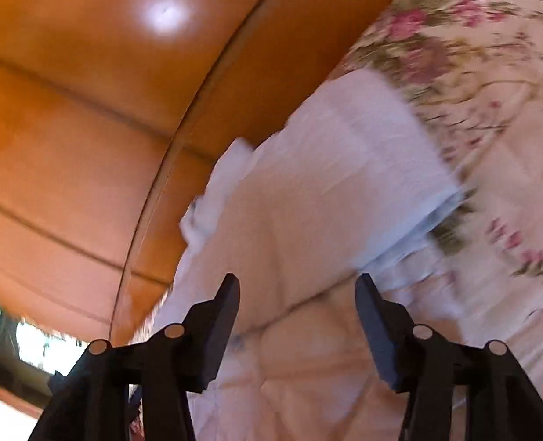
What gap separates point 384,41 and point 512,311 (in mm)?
288

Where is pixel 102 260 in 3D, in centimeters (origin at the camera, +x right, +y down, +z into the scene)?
(-42.1, 10.1, 57.2)

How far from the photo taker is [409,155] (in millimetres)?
139

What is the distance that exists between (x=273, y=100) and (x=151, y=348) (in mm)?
378

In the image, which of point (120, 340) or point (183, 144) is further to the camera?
point (120, 340)

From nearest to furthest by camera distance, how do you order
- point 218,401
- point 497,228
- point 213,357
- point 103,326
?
point 213,357
point 497,228
point 218,401
point 103,326

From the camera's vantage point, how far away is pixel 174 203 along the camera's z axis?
486mm

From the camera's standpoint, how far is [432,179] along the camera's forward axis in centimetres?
12.6

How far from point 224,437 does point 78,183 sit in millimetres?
488

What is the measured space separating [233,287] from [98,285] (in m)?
0.725

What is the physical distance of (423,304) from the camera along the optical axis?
12.6 cm

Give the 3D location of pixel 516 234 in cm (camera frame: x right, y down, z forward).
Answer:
(11.8, 0.8, 9.1)

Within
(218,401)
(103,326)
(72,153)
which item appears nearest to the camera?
(218,401)

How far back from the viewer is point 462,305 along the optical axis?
0.107 metres

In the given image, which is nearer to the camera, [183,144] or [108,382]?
[108,382]

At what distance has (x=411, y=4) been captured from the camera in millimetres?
206

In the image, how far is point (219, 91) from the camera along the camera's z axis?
1.179 ft

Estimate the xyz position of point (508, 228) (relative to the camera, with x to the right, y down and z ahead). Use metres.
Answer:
(0.117, 0.005, 0.096)

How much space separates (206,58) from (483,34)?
13.28 inches

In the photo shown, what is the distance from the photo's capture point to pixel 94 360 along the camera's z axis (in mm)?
61

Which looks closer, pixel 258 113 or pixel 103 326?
pixel 258 113

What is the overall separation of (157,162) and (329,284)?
0.380 m

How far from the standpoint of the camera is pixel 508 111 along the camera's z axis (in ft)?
0.349
